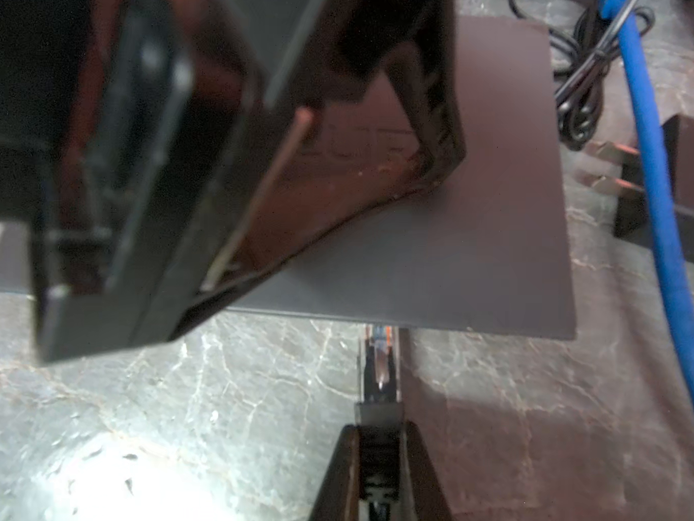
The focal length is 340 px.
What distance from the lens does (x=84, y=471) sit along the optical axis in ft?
0.362

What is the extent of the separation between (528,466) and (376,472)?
0.161 ft

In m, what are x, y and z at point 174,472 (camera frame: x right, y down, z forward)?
(-0.050, 0.059, 0.108)

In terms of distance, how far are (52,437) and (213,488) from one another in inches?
2.06

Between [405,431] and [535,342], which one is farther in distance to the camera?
[535,342]

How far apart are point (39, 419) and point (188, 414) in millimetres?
46

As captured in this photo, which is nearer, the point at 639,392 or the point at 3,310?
the point at 639,392

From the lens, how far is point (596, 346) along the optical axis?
0.353ft

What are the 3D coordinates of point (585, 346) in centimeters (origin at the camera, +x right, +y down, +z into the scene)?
(7.9, 2.6, 10.8)

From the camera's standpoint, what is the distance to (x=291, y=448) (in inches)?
4.23

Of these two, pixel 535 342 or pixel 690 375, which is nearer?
pixel 690 375

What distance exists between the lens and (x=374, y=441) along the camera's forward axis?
3.56 inches

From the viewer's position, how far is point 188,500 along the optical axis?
10.6 cm

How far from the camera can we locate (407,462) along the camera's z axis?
0.255 ft

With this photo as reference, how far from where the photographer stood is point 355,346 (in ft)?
0.373

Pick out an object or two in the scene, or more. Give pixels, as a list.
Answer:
- flat black box (472, 259)

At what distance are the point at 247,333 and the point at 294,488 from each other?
4.6 cm

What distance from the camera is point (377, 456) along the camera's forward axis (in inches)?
3.52
